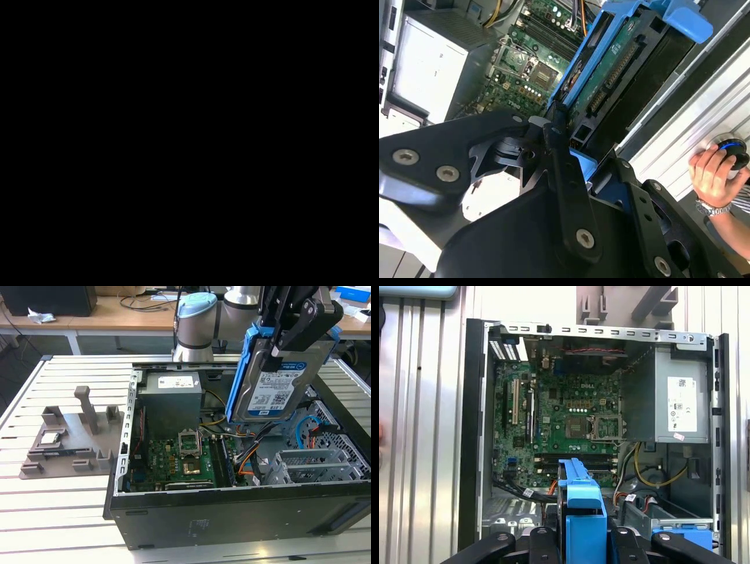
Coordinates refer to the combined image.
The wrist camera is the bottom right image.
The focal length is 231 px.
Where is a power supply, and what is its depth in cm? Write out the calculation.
Position in the image: (674, 401)
Opposite edges: (666, 347), (666, 442)
Span in pixels = 442 - 347 = 95 px
True span: about 13.7 cm
Depth = focal length * true span / span in pixels = 231 * 13.7 / 95 = 33.3 cm
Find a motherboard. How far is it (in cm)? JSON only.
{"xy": [565, 419], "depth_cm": 45.4}
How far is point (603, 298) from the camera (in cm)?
46.0
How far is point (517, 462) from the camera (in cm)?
44.2
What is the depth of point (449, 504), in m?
0.445
